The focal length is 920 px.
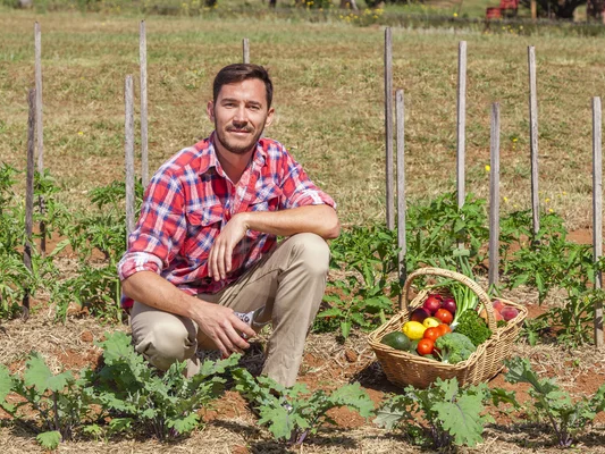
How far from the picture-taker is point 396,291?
441 centimetres

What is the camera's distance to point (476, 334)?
12.7 feet

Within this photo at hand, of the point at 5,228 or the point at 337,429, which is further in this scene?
the point at 5,228

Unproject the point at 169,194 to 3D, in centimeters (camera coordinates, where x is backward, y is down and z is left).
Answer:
(-349, -12, 50)

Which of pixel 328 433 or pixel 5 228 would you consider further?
pixel 5 228

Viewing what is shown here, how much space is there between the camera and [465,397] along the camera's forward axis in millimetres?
3164

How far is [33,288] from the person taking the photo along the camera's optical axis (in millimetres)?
4478

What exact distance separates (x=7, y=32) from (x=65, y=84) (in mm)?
3869

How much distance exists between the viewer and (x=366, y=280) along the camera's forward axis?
442 centimetres

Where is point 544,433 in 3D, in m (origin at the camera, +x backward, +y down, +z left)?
(-3.46, 0.77, -0.91)

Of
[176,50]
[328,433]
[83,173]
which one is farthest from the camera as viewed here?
[176,50]

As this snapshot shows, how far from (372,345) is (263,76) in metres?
1.18

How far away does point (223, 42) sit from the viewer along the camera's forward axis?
40.5 feet

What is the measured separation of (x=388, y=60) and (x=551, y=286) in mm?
1472

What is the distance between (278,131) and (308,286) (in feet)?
17.9

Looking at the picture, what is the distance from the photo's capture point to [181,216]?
3529 mm

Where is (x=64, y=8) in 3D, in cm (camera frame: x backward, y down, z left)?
(-1808, -427, 466)

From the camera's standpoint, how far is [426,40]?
12934 mm

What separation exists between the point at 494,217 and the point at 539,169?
3.87m

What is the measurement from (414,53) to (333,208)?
27.3ft

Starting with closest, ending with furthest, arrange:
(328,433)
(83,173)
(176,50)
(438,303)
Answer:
1. (328,433)
2. (438,303)
3. (83,173)
4. (176,50)

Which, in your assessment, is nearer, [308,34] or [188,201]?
[188,201]

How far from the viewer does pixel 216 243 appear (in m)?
3.39
